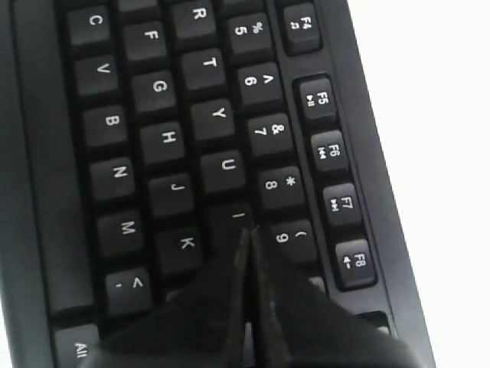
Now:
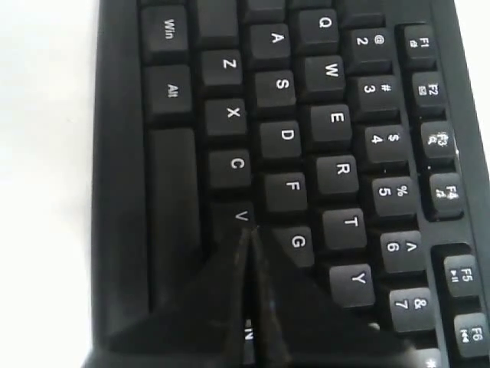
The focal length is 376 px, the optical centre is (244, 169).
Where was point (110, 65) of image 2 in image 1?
out of view
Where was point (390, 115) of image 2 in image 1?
out of view
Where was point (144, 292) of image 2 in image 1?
[21, 149]
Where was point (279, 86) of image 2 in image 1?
out of view
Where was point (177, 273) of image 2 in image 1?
[47, 127]
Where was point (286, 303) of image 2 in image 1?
on the gripper
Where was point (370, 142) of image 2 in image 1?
out of view
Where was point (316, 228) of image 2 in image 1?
[177, 72]
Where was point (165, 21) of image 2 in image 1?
out of view
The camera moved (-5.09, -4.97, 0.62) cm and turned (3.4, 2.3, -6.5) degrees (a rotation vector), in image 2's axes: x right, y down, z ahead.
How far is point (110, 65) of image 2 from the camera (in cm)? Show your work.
Match in image 1: out of view, so can't triangulate
Depth by eye: about 14.2 cm
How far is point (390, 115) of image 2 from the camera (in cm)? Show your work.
Match in image 1: out of view, so can't triangulate
Depth by eye: about 14.0 cm
